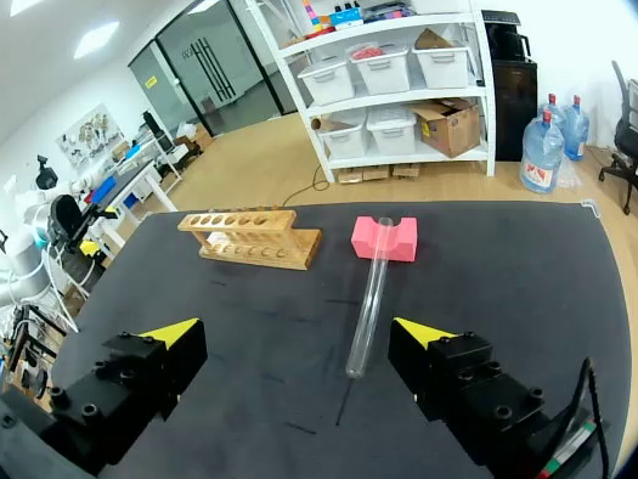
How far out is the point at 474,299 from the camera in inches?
9.94

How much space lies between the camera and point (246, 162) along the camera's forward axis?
2.708 m

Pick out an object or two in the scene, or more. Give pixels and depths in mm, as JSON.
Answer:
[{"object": "rack", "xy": [250, 240], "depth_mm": 423}, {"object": "pink block", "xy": [402, 242], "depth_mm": 300}, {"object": "tube", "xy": [367, 302], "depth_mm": 280}]

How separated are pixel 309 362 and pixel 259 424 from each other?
9.7cm

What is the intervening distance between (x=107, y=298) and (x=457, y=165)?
192.1cm

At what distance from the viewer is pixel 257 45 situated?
8.660 ft

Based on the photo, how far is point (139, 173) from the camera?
1417mm

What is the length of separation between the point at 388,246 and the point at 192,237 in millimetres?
434

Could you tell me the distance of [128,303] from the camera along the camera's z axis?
0.455 m

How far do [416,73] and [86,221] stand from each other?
1700 mm

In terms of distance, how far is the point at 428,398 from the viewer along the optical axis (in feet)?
0.218

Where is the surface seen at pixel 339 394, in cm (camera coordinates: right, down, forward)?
(2.4, 16.4, 23.5)

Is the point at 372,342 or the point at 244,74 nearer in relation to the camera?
the point at 372,342

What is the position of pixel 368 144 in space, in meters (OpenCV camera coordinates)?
(0.342, -0.642, 1.634)

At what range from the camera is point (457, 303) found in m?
0.259

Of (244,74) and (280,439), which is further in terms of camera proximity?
(244,74)

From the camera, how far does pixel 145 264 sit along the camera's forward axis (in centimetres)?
53.8

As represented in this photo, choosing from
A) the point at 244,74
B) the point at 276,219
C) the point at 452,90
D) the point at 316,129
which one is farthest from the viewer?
the point at 244,74
